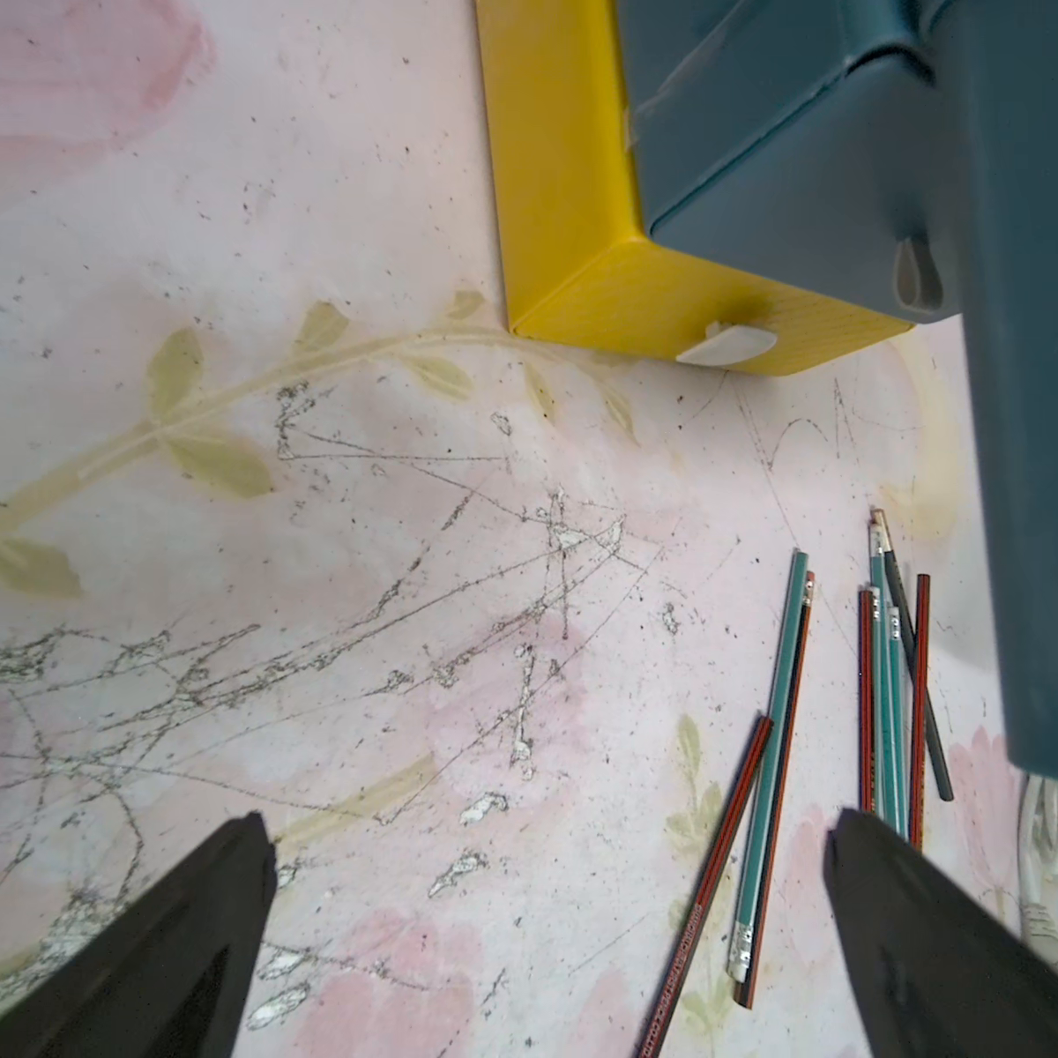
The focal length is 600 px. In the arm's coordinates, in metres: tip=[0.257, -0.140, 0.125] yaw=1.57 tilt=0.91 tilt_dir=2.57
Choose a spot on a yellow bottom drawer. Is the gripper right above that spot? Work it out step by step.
Yellow bottom drawer: at (568, 182)
Spot straight below the gripper: (349, 772)
Error right in the picture ≈ 0.037 m
Error up in the picture ≈ 0.172 m
Picture right, in the arm's axes = (cos(yaw), sin(yaw)) = (cos(1.57), sin(1.57)) = (0.001, 1.000)
Picture up, in the arm's axes = (-sin(yaw), cos(yaw)) = (-1.000, 0.001)
Move = error right * picture right + error up * picture up = 0.037 * (0.001, 1.000) + 0.172 * (-1.000, 0.001) = (-0.172, 0.037) m
Goal = tip + move = (0.257, -0.140) + (-0.172, 0.037) = (0.085, -0.103) m
Distance to move = sqrt((-0.172)^2 + 0.037^2) = 0.176 m
Lined up (within 0.02 m)? 0.176 >= 0.02, so no
